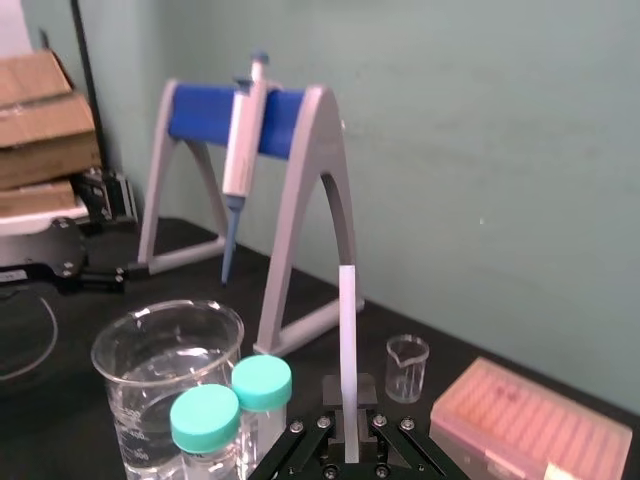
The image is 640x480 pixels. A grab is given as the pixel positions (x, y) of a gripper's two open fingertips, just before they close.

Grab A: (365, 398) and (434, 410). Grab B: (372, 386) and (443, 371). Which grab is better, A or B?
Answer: B

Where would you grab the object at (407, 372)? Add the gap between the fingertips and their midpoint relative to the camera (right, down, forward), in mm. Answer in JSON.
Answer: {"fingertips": [[373, 367], [435, 379]], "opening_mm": 60, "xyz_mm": [78, 123, 381]}

